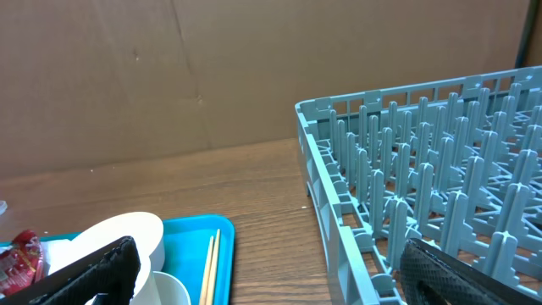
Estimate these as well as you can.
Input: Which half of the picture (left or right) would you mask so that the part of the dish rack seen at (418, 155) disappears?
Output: Right.
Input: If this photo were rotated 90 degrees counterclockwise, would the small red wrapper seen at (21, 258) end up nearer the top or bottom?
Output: Bottom.
